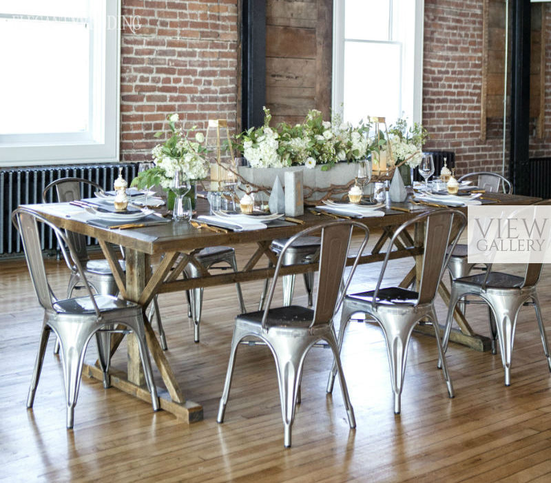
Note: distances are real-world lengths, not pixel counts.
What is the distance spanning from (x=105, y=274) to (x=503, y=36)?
24.5 feet

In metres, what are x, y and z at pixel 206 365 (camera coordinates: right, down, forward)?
(-0.36, 0.64, 4.18)

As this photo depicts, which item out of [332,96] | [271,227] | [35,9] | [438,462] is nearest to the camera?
[438,462]

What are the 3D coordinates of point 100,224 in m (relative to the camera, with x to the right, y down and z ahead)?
(-0.77, -0.07, 3.54)

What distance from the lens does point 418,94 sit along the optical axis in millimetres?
9234

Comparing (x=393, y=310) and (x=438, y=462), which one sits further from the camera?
(x=393, y=310)

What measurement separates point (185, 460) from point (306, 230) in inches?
38.6

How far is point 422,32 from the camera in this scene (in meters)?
9.12

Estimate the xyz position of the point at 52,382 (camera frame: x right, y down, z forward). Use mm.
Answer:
(-1075, 679, 3871)

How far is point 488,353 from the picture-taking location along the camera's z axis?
4434mm

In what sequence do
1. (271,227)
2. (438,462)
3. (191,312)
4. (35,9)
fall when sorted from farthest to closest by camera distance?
(35,9)
(191,312)
(271,227)
(438,462)

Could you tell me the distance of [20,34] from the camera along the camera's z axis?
22.7 ft

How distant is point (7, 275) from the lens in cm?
630

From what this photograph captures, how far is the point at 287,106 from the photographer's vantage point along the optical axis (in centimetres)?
830

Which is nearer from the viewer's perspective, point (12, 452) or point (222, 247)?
point (12, 452)

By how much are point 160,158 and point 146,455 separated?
4.46ft

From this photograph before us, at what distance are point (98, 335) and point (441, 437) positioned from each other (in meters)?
1.61

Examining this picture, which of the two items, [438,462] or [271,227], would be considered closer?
[438,462]

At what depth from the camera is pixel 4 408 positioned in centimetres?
352

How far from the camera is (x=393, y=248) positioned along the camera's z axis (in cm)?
705

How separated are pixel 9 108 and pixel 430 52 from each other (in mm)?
4844

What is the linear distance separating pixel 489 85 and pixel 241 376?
278 inches

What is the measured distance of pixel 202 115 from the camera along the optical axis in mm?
7781
